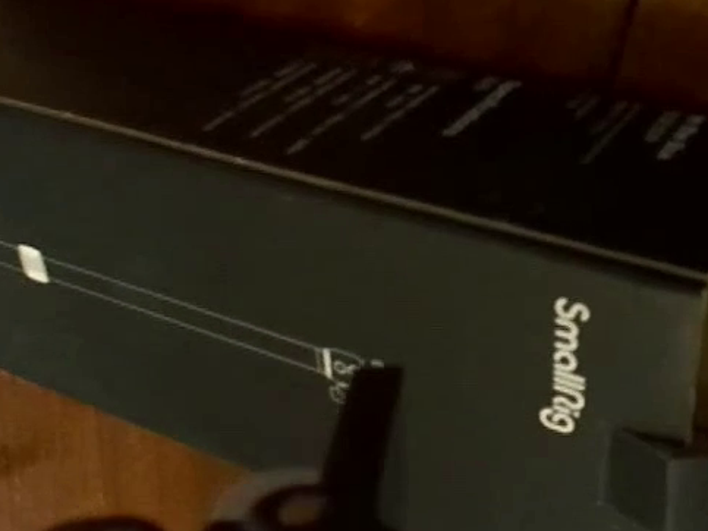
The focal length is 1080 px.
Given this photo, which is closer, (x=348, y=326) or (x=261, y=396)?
(x=348, y=326)

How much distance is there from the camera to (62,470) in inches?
18.99

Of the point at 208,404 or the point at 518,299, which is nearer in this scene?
the point at 518,299

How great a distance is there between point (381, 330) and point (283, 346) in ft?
0.094

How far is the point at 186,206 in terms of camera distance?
230mm

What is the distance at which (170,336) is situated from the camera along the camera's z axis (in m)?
0.255

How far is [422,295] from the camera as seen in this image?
0.203 metres

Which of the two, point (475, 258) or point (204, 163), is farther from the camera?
point (204, 163)

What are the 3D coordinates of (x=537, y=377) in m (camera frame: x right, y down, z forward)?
(0.034, 0.021, 0.196)

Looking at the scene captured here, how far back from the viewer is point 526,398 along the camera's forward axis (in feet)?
0.658

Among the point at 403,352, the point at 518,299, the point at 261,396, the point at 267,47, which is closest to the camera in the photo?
the point at 518,299

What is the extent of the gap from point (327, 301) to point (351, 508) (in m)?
0.105

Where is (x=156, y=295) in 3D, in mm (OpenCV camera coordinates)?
(-44, 7, 251)

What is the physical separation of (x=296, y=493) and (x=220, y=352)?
0.133 metres

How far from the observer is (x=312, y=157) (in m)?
0.214

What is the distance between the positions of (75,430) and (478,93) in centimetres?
28.3

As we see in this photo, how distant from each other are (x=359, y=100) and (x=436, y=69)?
0.081 ft

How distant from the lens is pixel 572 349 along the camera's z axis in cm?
18.9

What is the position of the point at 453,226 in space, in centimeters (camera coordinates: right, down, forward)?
(1.8, -0.7, 19.2)

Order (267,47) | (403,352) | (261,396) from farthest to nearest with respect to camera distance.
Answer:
(267,47)
(261,396)
(403,352)

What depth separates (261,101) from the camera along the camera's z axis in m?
0.241

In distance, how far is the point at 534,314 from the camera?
190 mm

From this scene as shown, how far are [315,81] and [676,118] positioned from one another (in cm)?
8.2
